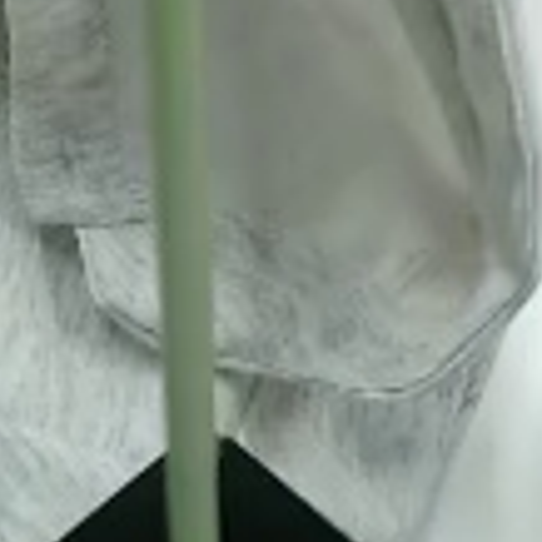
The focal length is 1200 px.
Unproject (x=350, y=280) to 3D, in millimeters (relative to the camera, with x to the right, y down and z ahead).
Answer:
(18, 2, 281)

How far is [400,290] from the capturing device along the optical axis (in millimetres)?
281

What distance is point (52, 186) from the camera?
0.269 metres

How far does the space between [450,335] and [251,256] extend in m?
0.050

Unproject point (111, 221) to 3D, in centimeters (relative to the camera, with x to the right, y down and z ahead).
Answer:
(-3.6, -1.1, 27.2)

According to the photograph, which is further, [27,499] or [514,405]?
[514,405]

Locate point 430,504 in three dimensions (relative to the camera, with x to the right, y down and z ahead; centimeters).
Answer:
(4.1, 6.0, 30.9)

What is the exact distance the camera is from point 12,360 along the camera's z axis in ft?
0.820

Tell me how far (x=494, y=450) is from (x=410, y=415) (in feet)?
0.134

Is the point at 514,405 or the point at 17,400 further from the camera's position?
the point at 514,405

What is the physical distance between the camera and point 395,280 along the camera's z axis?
280 mm

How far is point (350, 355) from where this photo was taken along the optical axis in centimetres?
28.5

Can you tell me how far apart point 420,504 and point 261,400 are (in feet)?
0.164

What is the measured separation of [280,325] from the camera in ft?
0.932

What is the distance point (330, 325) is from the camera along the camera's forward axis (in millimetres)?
284

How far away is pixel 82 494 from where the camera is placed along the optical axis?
0.242m

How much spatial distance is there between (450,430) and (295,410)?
0.046 m

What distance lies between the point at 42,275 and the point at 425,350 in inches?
3.58

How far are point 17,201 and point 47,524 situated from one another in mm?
76

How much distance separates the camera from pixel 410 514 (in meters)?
0.300
